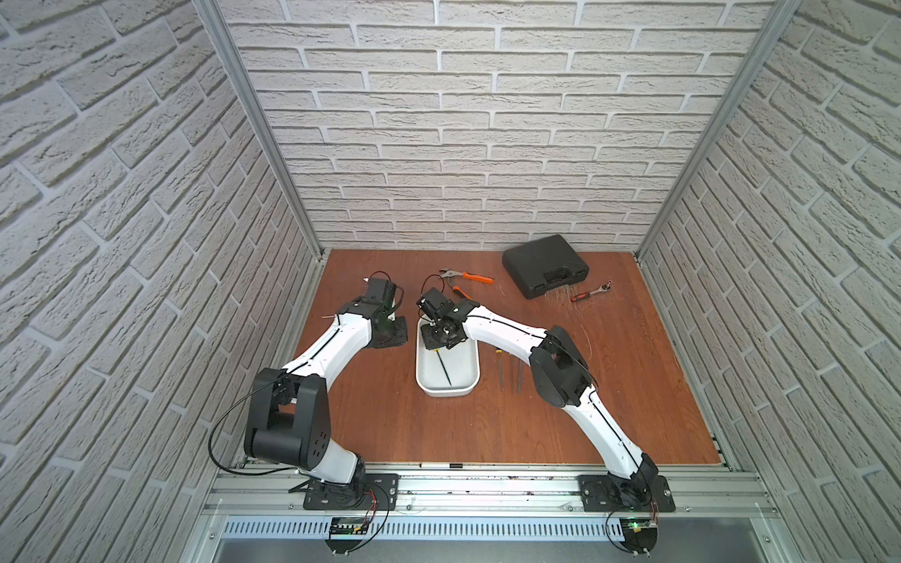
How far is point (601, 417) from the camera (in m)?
0.64
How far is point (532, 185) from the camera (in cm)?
106.7
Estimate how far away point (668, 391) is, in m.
0.92
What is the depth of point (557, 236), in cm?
121.0
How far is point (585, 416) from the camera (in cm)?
62.5
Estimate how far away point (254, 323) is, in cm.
89.7
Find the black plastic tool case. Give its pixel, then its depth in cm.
(537, 267), 112.7 cm
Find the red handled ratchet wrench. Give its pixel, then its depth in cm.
(582, 296), 110.0 cm
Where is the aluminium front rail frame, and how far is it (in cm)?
(447, 504), 76.3 cm
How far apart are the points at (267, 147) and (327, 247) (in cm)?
40.6
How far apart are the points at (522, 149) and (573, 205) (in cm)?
27.4
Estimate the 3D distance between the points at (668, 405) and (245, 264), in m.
1.15
